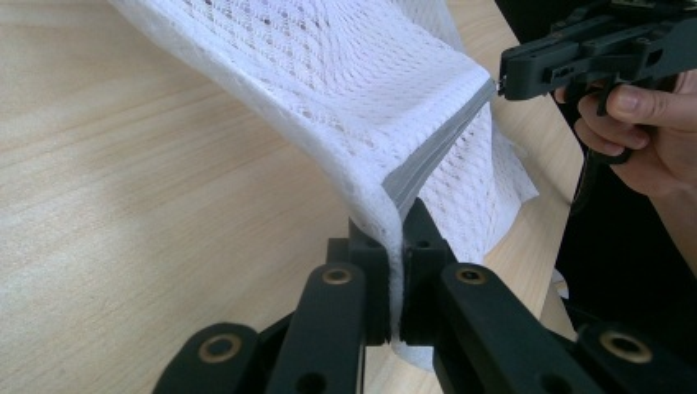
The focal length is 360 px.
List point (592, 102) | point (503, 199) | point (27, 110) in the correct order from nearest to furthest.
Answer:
point (27, 110) → point (592, 102) → point (503, 199)

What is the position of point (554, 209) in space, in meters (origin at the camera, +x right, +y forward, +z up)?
(0.216, 0.372, -0.013)

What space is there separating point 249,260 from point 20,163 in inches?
2.97

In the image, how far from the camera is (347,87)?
0.629ft

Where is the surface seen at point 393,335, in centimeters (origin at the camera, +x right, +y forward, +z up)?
(1.1, 8.6, -3.4)

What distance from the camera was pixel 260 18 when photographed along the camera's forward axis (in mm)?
165

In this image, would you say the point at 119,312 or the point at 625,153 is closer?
the point at 119,312

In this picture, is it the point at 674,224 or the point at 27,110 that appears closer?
the point at 27,110

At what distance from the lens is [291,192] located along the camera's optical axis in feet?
0.520

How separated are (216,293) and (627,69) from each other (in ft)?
0.731

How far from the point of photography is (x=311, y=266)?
0.152 m

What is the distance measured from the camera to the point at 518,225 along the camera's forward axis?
12.11 inches

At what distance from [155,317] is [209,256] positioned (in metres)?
0.026

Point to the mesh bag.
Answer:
[354, 74]

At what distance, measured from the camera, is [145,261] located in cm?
11.6

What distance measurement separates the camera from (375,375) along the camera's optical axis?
0.159 metres

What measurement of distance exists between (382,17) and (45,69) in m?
0.193

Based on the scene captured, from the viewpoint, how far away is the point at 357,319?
6.1 cm
